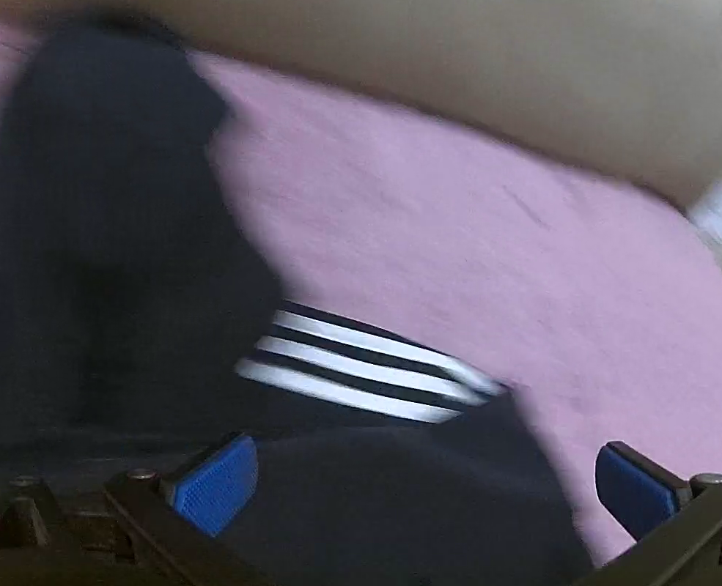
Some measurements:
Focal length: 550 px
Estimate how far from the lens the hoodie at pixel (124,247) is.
about 22.5 centimeters
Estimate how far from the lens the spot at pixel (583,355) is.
about 43.8 centimeters
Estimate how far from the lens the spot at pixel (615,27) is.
about 51.1 centimeters
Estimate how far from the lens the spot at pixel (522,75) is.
about 53.8 centimeters
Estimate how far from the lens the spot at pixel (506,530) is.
about 27.8 centimeters
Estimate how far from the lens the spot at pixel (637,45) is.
about 54.3 centimeters
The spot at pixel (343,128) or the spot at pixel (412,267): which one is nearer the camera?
the spot at pixel (412,267)
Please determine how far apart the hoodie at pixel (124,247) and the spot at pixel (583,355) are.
about 37.1 centimeters
